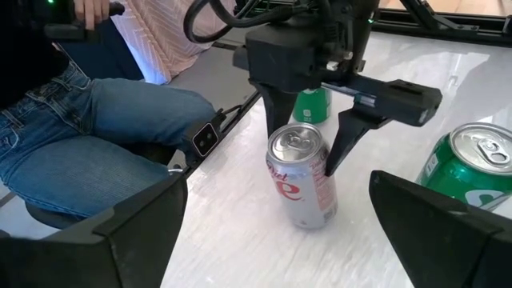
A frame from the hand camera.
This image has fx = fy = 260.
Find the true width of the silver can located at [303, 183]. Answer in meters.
0.049 meters

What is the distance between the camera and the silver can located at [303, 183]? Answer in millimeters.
248 millimeters

